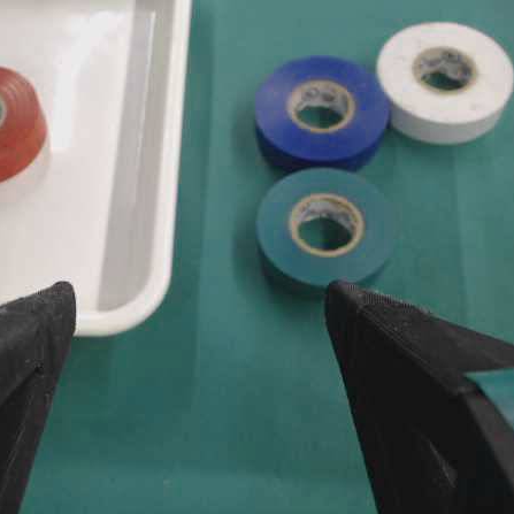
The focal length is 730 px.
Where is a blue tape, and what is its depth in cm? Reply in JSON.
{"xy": [321, 81], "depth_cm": 41.7}
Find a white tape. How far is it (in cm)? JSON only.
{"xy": [446, 77], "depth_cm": 43.5}
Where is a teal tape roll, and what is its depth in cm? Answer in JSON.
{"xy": [311, 194], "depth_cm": 38.2}
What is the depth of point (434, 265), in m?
0.38
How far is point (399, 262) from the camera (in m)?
0.38
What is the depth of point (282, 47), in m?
0.45
